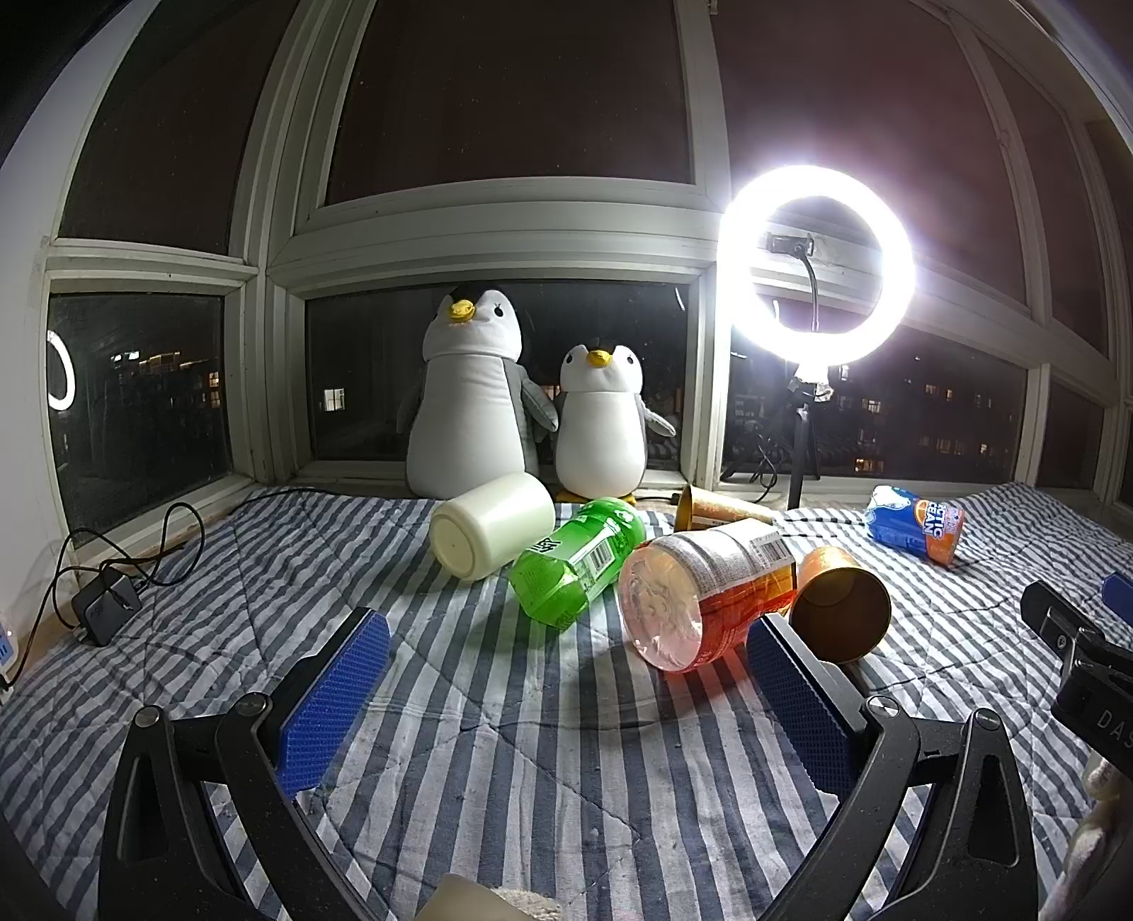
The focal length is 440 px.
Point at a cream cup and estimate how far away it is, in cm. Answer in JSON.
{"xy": [489, 523], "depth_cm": 34.6}
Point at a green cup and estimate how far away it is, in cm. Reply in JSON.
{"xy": [578, 564], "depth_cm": 28.6}
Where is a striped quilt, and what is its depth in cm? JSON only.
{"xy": [539, 766], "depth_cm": 18.1}
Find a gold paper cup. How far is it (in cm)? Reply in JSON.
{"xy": [840, 603], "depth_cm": 26.7}
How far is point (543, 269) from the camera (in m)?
0.564
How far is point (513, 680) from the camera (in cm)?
24.5
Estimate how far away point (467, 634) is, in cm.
28.7
